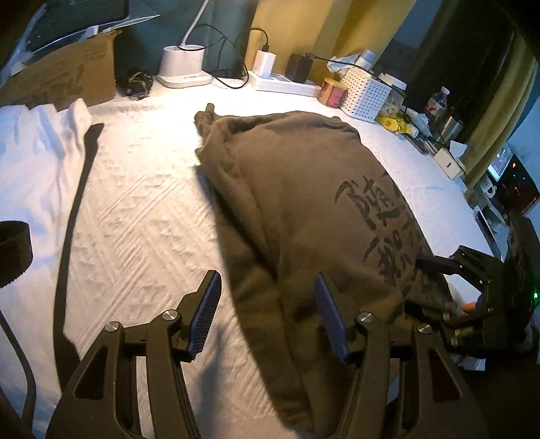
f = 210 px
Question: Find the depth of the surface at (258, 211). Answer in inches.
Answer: 6.4 in

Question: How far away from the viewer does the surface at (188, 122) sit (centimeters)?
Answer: 23.3 cm

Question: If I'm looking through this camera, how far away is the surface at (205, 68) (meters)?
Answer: 0.342 m

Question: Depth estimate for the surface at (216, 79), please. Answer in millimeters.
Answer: 350 mm

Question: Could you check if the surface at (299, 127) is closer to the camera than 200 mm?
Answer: no

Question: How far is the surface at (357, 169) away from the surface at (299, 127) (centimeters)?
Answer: 9.5 cm

